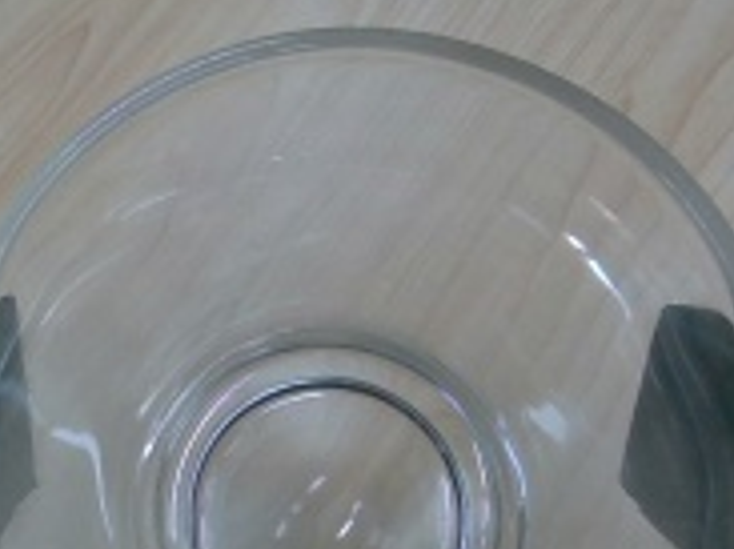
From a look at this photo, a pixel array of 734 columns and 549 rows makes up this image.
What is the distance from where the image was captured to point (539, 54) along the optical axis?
0.274m

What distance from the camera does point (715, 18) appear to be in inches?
11.02

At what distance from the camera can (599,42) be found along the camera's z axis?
0.907ft

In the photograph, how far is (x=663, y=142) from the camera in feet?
0.861

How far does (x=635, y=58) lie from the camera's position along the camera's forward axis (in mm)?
274

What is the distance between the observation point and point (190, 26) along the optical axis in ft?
0.915

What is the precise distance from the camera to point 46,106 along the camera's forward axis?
26.6cm

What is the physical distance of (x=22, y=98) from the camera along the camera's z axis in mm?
267
